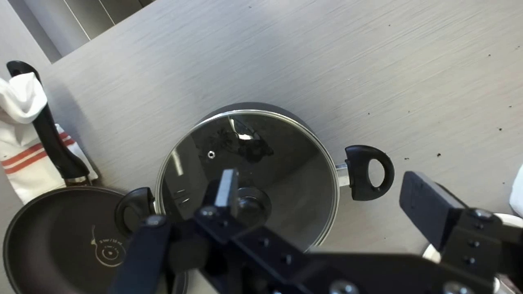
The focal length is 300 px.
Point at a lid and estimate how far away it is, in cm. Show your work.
Position in the image: (256, 142)
Edges: (172, 150), (337, 194)
Apparent span = √((337 − 172)² + (194 − 150)²) = 171 px
True span ≈ 23.1 cm
Depth = focal length × true span / apparent span = 300 × 23.1 / 171 = 40.5 cm
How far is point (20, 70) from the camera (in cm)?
38.3
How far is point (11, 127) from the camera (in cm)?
42.3
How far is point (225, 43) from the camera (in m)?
0.457
